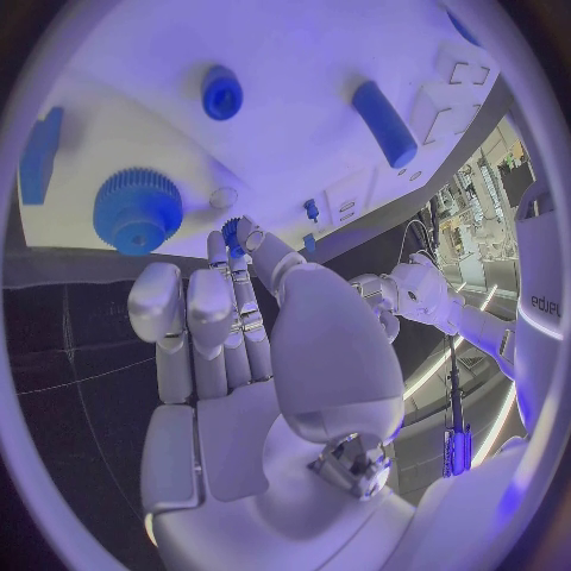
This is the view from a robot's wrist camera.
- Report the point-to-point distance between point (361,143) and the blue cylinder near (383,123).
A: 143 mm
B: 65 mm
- B: 65 mm
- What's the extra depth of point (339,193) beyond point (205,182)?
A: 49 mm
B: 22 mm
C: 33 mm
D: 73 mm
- D: 73 mm
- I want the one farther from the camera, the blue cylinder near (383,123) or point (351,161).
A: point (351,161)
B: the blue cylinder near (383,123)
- A: point (351,161)
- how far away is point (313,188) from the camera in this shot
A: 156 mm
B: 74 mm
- A: 156 mm
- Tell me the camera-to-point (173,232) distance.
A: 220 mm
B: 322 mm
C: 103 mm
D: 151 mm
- C: 103 mm
